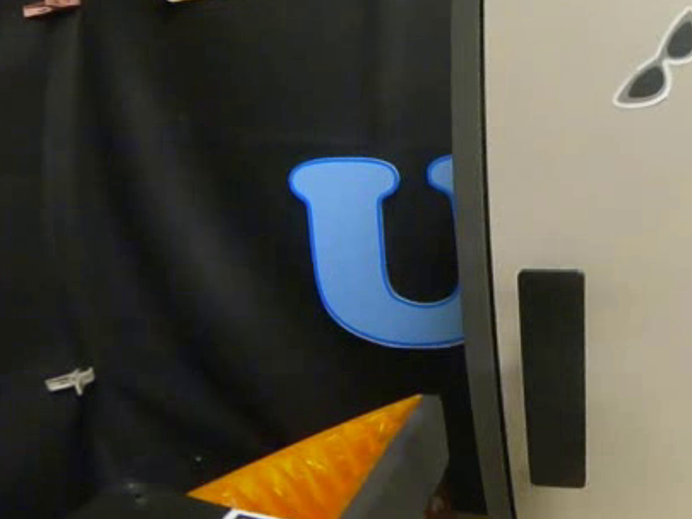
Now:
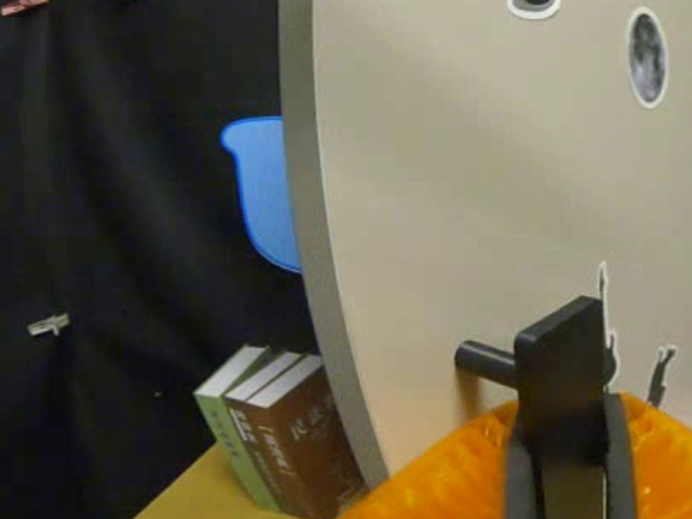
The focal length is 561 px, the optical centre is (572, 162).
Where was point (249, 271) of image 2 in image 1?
[315, 334]
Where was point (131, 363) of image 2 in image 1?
[169, 427]
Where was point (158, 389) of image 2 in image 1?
[200, 455]
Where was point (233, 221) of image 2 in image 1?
[301, 277]
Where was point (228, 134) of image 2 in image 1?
[299, 175]
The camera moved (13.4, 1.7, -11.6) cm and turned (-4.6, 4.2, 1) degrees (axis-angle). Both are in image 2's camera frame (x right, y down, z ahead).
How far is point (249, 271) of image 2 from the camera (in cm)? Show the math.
In image 1: (315, 334)
Lens distortion: too large to triangulate
Depth ≈ 81.8 cm
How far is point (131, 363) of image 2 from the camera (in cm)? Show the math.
In image 1: (169, 427)
Lens distortion: too large to triangulate
Depth ≈ 77.8 cm
